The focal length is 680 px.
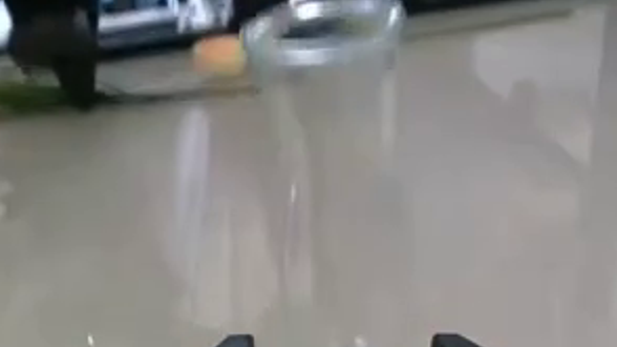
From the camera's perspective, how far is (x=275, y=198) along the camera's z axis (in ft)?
1.353

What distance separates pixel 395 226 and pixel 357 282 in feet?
0.167

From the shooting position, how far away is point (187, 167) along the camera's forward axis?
0.467 metres

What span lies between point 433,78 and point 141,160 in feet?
0.749

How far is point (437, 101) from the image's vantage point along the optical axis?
499 millimetres

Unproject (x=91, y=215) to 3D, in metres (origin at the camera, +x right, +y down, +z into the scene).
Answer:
(-0.138, 0.027, 0.425)

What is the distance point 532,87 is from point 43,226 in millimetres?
345

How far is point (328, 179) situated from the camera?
1.389 feet

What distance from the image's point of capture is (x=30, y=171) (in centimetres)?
49.9

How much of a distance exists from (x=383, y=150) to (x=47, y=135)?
284 mm

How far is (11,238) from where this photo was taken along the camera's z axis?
41.2 cm

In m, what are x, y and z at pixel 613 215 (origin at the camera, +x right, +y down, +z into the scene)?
(0.153, 0.022, 0.346)

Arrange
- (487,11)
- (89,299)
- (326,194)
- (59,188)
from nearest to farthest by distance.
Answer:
(89,299) < (326,194) < (59,188) < (487,11)

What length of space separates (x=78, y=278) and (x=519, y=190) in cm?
24.8

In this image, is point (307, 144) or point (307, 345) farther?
point (307, 144)

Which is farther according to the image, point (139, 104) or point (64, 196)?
point (139, 104)

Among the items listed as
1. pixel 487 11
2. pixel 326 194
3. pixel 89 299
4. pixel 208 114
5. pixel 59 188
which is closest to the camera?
pixel 89 299

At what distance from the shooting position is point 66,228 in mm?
415

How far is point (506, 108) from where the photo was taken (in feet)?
1.544

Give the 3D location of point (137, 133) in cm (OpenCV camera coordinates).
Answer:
(-13.4, -3.0, 53.3)

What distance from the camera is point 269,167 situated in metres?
0.450

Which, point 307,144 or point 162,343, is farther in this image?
point 307,144

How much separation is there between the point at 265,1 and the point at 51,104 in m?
0.223
